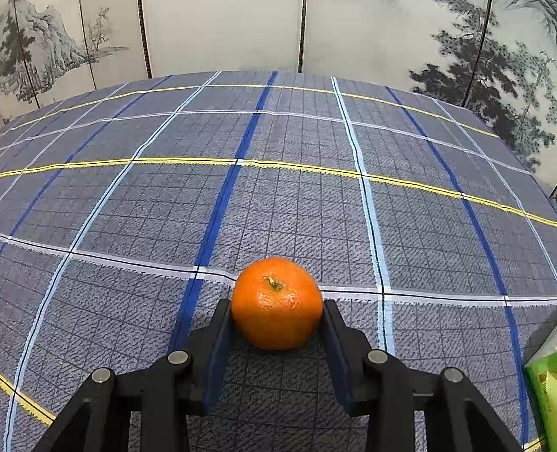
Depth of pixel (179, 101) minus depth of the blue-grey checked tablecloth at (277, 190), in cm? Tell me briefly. By about 12.9 cm.
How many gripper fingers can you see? Two
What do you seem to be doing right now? Picking up a piece of fruit
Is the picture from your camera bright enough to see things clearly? Yes, the scene is well lit and easy to make out.
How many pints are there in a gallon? Eight pints
